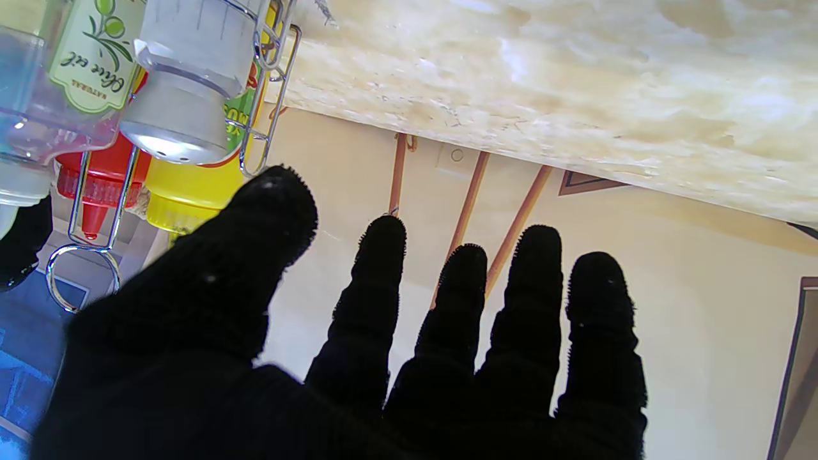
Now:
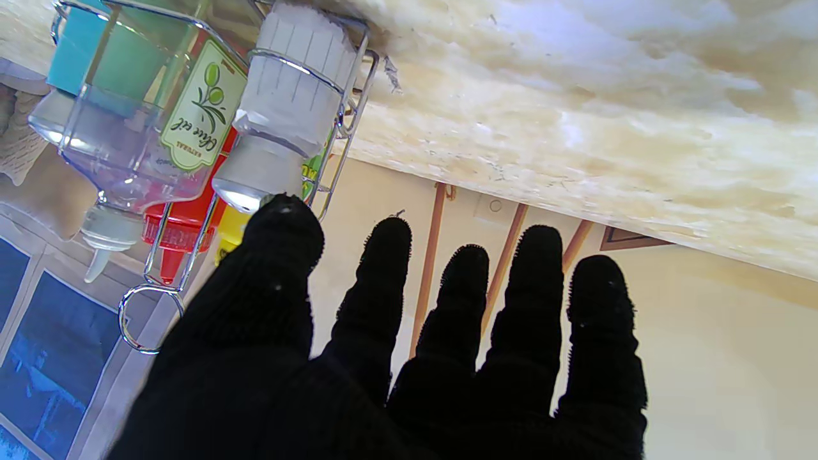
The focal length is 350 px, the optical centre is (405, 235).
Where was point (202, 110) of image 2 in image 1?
[98, 43]
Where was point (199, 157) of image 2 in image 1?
[104, 99]
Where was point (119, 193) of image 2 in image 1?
[15, 142]
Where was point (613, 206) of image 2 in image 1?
[568, 147]
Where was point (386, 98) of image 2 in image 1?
[322, 33]
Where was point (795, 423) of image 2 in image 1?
[734, 347]
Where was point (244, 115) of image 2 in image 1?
[144, 47]
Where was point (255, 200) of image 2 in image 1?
[166, 142]
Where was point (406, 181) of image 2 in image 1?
[366, 134]
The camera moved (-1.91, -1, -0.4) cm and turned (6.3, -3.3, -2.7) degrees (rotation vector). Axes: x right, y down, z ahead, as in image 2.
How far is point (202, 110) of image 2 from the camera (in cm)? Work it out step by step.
In image 1: (98, 43)
Lens distortion: small
Without the rotation = (98, 43) rotated by (-6.3, 3.3, 2.7) degrees = (154, 85)
Parallax in x = 154 - 202 = -48 px
Pixels from centre = 154 - 405 = -251 px
Depth = (focal length * move right - pixels from centre * move ahead) / parallax = (350 * (-1.91) - (-251) * (-0.4)) / (-48) = (-668.5 - 100.4) / (-48) = -768.9 / (-48) = 16.0 cm
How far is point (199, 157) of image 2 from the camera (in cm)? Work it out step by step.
In image 1: (104, 99)
Lens distortion: small
Without the rotation = (104, 99) rotated by (-6.3, 3.3, 2.7) degrees = (153, 134)
Parallax in x = 153 - 199 = -46 px
Pixels from centre = 153 - 405 = -252 px
Depth = (focal length * move right - pixels from centre * move ahead) / parallax = (350 * (-1.91) - (-252) * (-0.4)) / (-46) = (-668.5 - 100.8) / (-46) = -769.3 / (-46) = 16.7 cm
